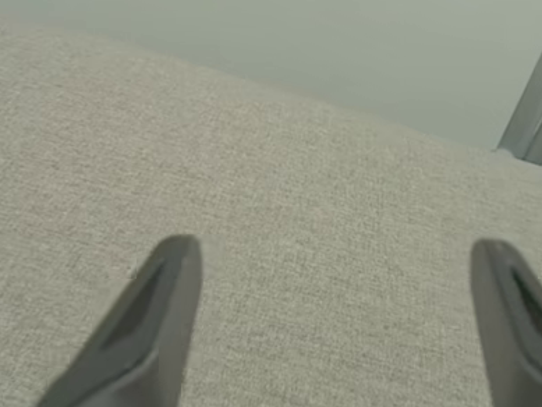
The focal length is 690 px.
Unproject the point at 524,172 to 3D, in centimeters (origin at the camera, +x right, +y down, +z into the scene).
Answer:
(16.4, -2.1, 42.9)

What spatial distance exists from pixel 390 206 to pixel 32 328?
18.3cm

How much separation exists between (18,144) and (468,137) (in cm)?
55.5

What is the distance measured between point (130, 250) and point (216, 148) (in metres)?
0.098

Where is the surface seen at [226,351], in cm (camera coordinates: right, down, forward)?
(-1.6, 5.3, 24.4)

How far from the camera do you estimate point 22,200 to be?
0.959ft

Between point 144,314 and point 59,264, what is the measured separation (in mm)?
188

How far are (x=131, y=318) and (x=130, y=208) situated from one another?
21.8 centimetres

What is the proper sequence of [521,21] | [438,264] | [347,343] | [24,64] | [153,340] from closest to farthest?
[153,340], [347,343], [438,264], [24,64], [521,21]

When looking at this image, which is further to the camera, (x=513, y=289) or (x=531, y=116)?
(x=531, y=116)

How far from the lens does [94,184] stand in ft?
1.015

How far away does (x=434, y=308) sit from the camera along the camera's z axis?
0.285m

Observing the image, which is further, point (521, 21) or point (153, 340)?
point (521, 21)

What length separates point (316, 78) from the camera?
757 millimetres

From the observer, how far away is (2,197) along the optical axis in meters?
0.292

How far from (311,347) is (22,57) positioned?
0.262 meters

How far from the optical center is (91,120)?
1.165 feet

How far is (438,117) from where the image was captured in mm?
755

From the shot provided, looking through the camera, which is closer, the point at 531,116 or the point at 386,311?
the point at 386,311

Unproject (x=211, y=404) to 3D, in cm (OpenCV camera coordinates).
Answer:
(-2.0, 6.7, 22.5)

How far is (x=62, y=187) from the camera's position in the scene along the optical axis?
30.3cm

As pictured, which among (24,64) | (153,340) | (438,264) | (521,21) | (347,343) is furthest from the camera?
(521,21)

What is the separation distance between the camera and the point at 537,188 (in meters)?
0.412
